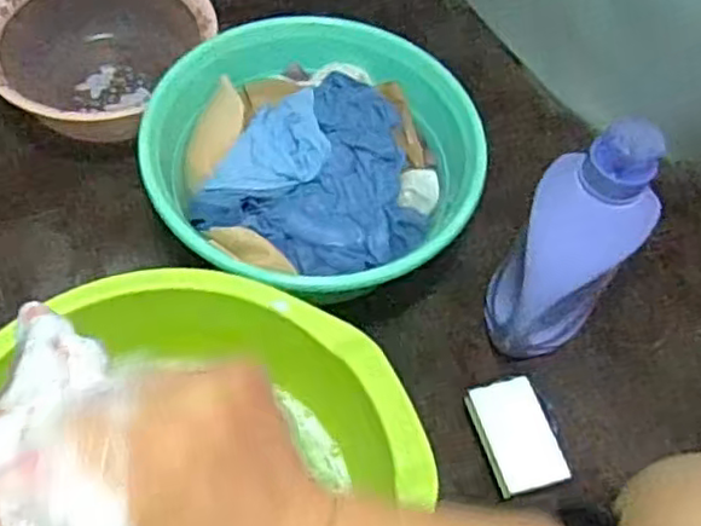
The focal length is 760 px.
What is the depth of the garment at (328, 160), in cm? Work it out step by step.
Edge pixels: (192, 192), (439, 192)
True span ≈ 29.3 cm
Apparent span = 439 - 192 = 247 px
Distance from the camera = focal length × true span / apparent span = 760 × 29.3 / 247 = 90.2 cm
